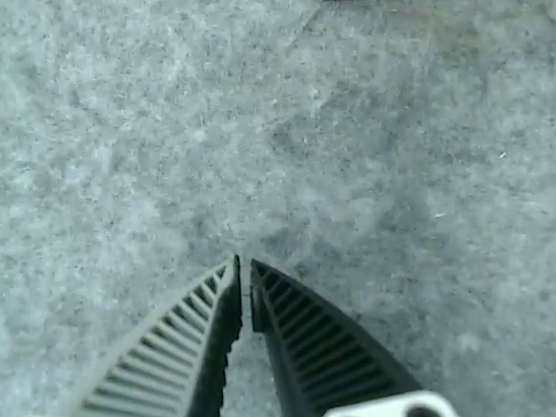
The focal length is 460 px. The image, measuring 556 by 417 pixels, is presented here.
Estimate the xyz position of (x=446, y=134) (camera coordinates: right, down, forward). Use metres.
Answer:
(0.058, -0.025, 0.158)

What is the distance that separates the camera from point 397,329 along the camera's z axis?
14.5cm

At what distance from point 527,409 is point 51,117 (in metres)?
0.185

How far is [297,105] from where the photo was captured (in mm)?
163

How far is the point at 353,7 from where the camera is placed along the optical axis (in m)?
0.170

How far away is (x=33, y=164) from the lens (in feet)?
0.537

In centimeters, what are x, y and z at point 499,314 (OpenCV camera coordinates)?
(7.1, 3.4, 14.4)

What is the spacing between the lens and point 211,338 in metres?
0.102

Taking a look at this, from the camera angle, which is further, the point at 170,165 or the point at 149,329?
the point at 170,165

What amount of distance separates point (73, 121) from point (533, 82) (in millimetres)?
162

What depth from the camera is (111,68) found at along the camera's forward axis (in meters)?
0.169

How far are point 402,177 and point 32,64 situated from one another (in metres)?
0.139

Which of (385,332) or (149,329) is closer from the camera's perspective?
(149,329)

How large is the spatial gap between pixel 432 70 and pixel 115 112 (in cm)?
11.3

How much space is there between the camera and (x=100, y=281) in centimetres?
15.4

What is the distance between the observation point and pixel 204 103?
0.540 ft

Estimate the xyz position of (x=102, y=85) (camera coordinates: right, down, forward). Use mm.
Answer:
(-63, -44, 168)

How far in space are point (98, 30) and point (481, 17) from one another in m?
0.140

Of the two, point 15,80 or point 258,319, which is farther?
point 15,80

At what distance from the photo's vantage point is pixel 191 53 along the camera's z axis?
0.169 meters
